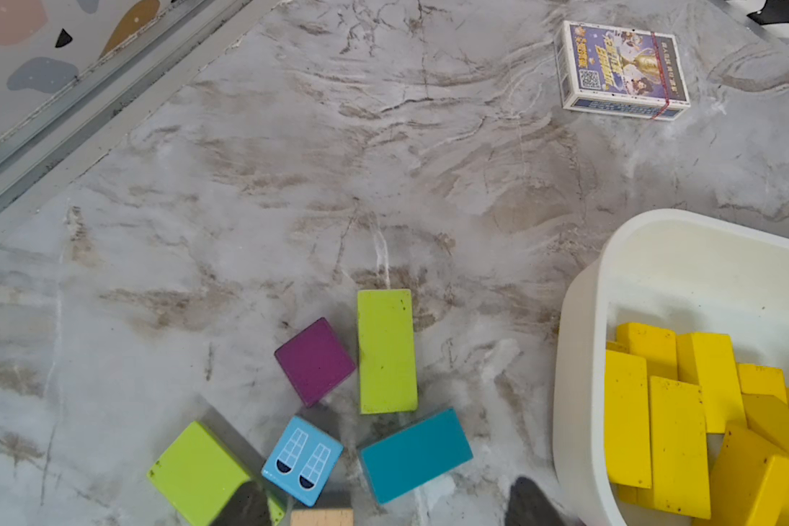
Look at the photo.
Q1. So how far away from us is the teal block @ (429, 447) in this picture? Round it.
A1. Around 23 centimeters.

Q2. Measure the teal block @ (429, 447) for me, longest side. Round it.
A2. Somewhere around 5 centimeters.

